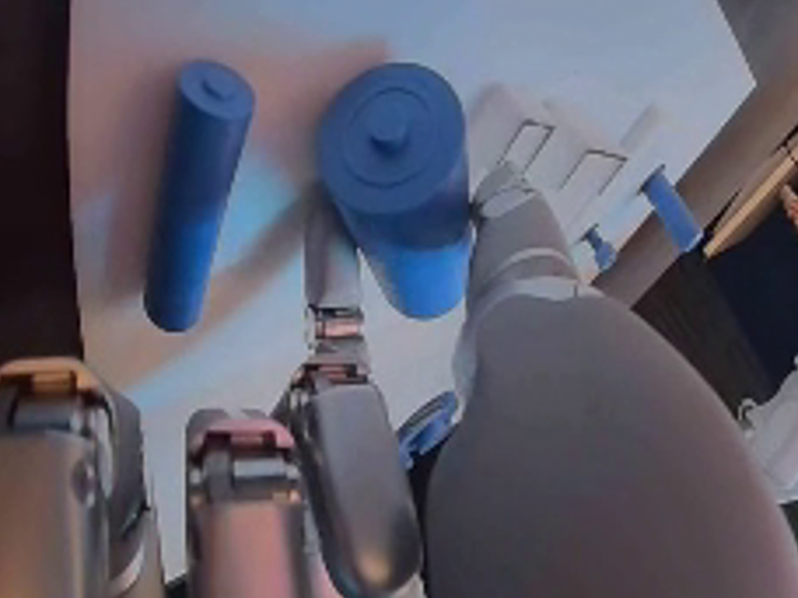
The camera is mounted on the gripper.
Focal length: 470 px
The blue rod at (197,194) length?

Around 2.0 in

What's the camera depth reading for the blue rod at (197,194)?

Around 3.1 in

